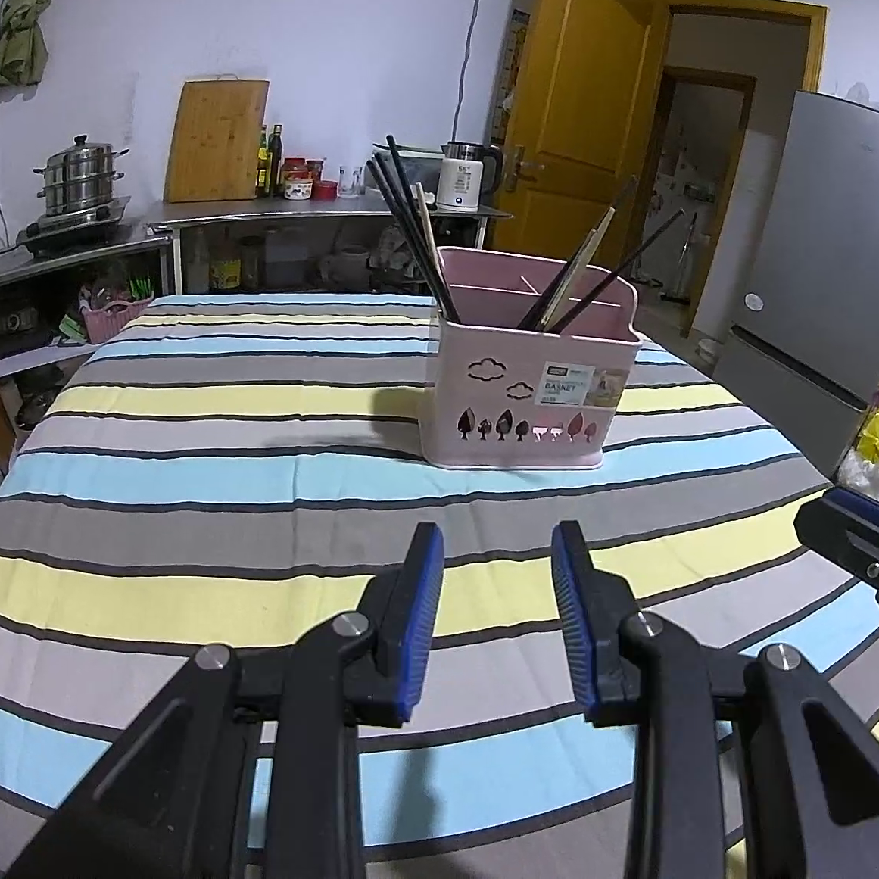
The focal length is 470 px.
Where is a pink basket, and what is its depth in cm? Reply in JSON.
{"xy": [104, 323], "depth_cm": 89.2}
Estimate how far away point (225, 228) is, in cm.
127.7
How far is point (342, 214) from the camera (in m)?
1.189
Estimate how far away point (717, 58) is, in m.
2.260
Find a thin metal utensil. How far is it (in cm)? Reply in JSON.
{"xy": [562, 323], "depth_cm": 29.9}
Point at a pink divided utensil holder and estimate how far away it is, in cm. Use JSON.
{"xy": [511, 398], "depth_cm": 32.3}
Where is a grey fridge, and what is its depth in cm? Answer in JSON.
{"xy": [831, 296], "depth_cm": 96.4}
